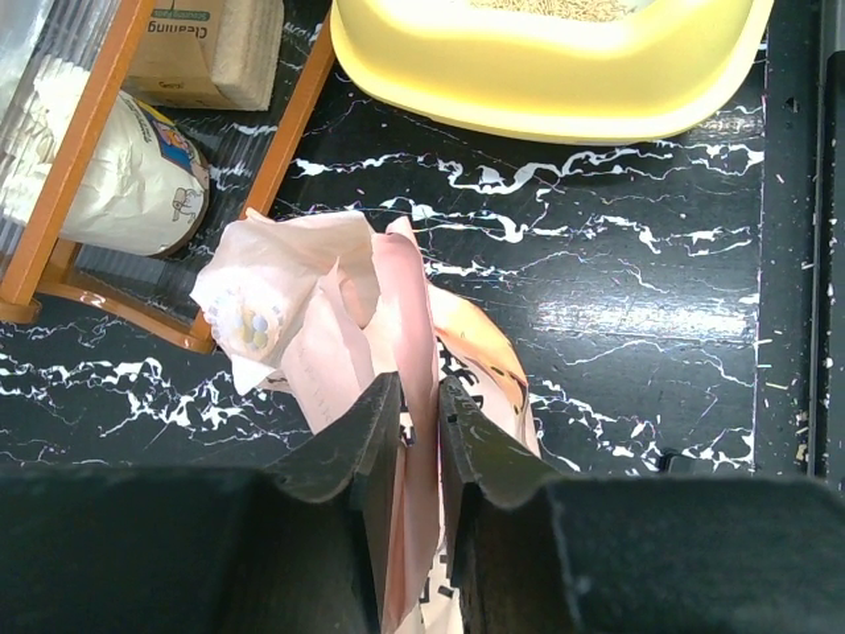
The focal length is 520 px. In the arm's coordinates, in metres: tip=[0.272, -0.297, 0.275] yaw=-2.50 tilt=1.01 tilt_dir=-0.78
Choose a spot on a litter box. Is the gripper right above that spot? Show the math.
Litter box: pixel (643, 75)
Spot straight below the gripper: (417, 388)
Error right in the picture ≈ 0.093 m
Error up in the picture ≈ 0.171 m
Picture right, in the arm's axes = (cos(yaw), sin(yaw)) = (cos(-2.50), sin(-2.50)) = (-0.801, -0.598)
Picture up, in the arm's axes = (-sin(yaw), cos(yaw)) = (0.598, -0.801)
Move = error right × picture right + error up × picture up = 0.093 × (-0.801, -0.598) + 0.171 × (0.598, -0.801) = (0.028, -0.193) m
Target = tip + move = (0.272, -0.297) + (0.028, -0.193) = (0.300, -0.490) m
Length of the move = √(0.028² + (-0.193)²) = 0.195 m
Lined up (within 0.02 m)? 0.195 ≥ 0.02, so no
